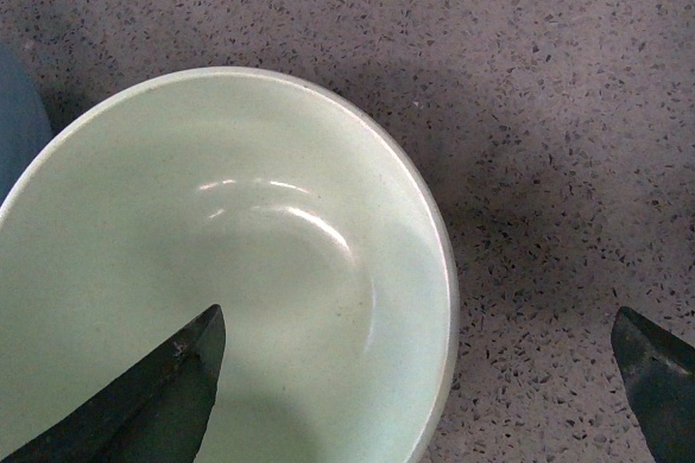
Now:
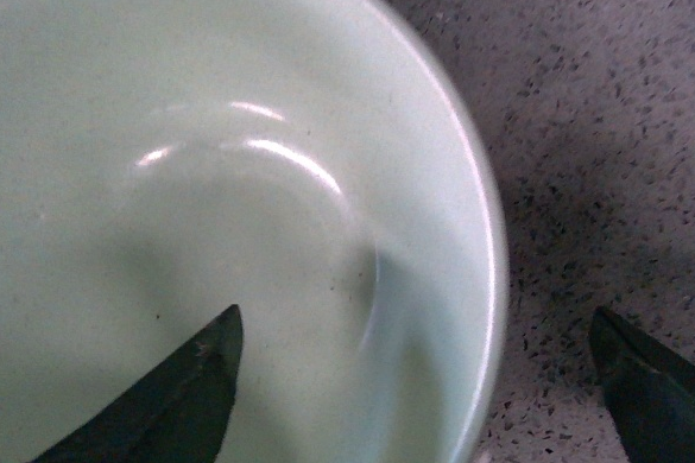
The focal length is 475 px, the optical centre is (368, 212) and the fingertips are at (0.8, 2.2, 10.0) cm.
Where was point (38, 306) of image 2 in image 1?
[113, 335]
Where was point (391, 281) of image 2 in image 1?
[383, 308]
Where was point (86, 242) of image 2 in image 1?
[149, 283]
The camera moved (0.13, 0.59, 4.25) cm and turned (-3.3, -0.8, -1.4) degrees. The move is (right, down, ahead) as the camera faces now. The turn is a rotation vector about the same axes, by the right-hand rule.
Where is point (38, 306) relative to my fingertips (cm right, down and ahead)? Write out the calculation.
Match in image 1: (113, 335)
Lens distortion: small
With the camera's turn undone = (113, 335) rotated by (3.3, 0.8, 1.4) degrees = (122, 299)
Parallax in x = 122 - 38 = 84 px
Pixels from centre = 122 - 368 = -246 px
Depth = (focal length × move right - pixels from centre × move ahead) / parallax = (475 × 0.13 - (-246) × 4.25) / 84 = (61.75 - (-1045.5)) / 84 = 1107.25 / 84 = 13.2 cm
Right of the camera ≈ -9.3 cm
Down from the camera ≈ 2.7 cm
Offset = (right, down, depth) - fingertips = (-9.3, 2.7, 13.2) - (0.8, 2.2, 10.0) = (-10.1, 0.5, 3.2) cm
Between the fingers? no
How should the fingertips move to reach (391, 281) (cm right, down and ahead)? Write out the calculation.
Match in image 1: (383, 308)
Lens distortion: small
With the camera's turn undone = (383, 308) rotated by (3.3, 0.8, 1.4) degrees = (387, 280)
Parallax in x = 387 - 391 = -4 px, too small to triangulate
Estimated depth ≈ 12.4 cm
Right of the camera = (x - centre x) × depth / focal length = (391 - 368) × 12.4 / 475 = 0.6 cm
Down from the camera = (y - centre y) × depth / focal length = (281 - 212) × 12.4 / 475 = 1.8 cm
Offset = (right, down, depth) - fingertips = (0.6, 1.8, 12.4) - (0.8, 2.2, 10.0) = (-0.2, -0.4, 2.4) cm
Between the fingers? no
